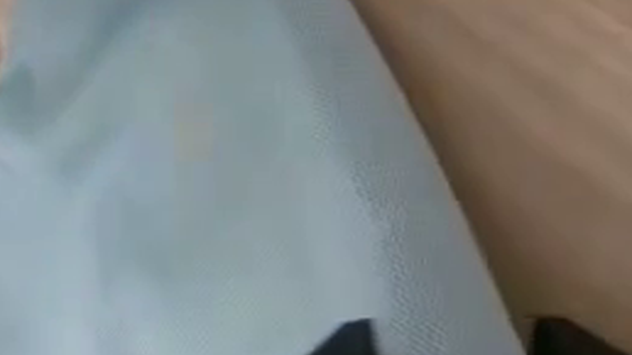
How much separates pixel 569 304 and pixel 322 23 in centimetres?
6.3

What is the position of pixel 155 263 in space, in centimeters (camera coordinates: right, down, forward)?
(-3.7, 2.0, 18.7)

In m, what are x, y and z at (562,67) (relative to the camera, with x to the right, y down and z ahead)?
(0.034, -0.015, 0.108)

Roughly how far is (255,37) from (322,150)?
0.105ft

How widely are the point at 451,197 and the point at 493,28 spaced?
0.084 ft

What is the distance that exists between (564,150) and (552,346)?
2.9 cm

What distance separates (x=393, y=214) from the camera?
0.120 m

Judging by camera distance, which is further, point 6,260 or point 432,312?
point 6,260

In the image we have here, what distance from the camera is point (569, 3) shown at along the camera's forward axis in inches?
4.17

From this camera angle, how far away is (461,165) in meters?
0.123

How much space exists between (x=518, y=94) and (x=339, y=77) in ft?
0.107

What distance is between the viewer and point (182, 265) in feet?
0.586

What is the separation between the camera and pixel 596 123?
104 millimetres

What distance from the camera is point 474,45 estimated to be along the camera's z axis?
119 millimetres

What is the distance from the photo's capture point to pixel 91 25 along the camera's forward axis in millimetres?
203

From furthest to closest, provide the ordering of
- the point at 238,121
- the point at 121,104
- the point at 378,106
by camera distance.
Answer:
the point at 121,104, the point at 238,121, the point at 378,106

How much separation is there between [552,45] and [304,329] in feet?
0.227

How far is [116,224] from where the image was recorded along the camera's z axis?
0.658ft

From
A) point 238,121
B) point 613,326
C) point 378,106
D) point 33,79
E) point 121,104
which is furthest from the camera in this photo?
point 33,79

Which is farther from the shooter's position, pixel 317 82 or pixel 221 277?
pixel 221 277

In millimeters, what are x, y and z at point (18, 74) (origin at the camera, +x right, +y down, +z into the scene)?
(-84, -29, 232)

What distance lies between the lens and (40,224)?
230 millimetres
